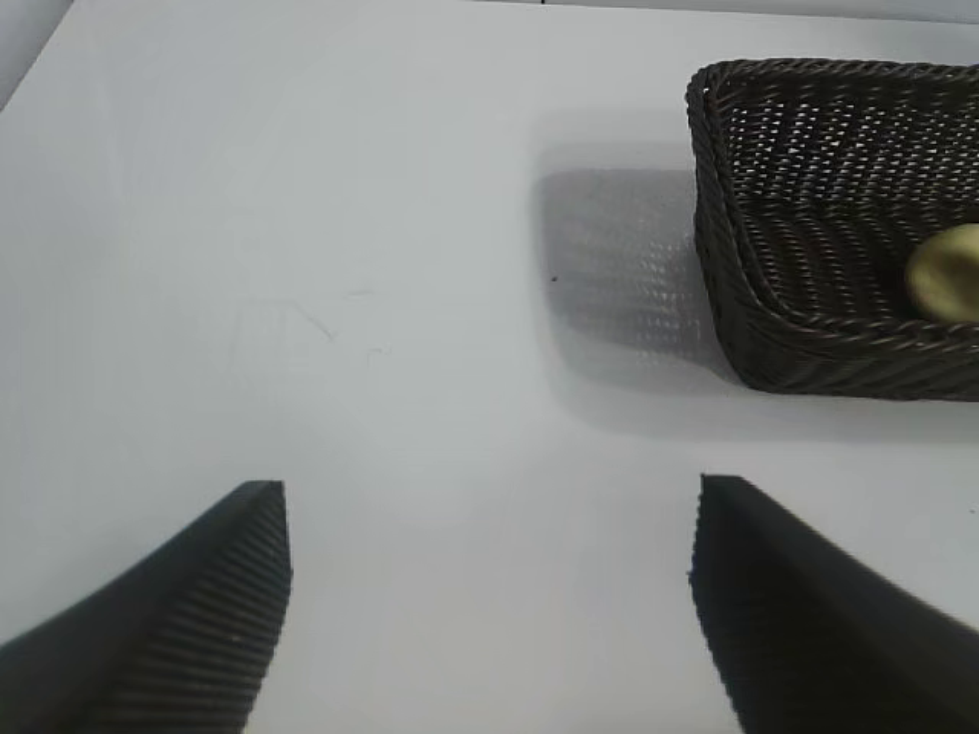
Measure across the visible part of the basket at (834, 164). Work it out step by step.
Real span ≈ 18.6 cm
Edges: (832, 61), (832, 393)
Span in pixels = 393 - 61 = 332 px
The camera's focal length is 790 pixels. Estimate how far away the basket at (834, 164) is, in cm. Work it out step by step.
Depth = focal length · real span / span in pixels = 790 · 18.6 / 332 = 44.3 cm
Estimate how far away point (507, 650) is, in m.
0.34
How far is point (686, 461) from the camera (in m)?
0.40
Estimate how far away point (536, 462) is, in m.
0.40
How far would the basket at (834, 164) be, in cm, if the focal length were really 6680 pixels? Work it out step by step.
Depth = focal length · real span / span in pixels = 6680 · 18.6 / 332 = 374.2 cm
